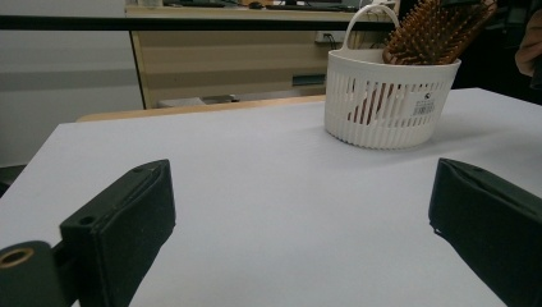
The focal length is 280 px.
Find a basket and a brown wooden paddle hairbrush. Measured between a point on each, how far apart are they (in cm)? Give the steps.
Basket: at (385, 99), depth ≈ 30.3 cm
Brown wooden paddle hairbrush: at (441, 27), depth ≈ 32.6 cm
Gap in the image plane ≈ 11.8 cm
Depth gap = 32.6 − 30.3 = 2.3 cm
Distance = √(gap in the image plane² + depth gap²) = √(11.8² + 2.3²) = 12.0 cm
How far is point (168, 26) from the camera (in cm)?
98.0
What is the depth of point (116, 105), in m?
1.306
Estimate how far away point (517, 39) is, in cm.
31.0
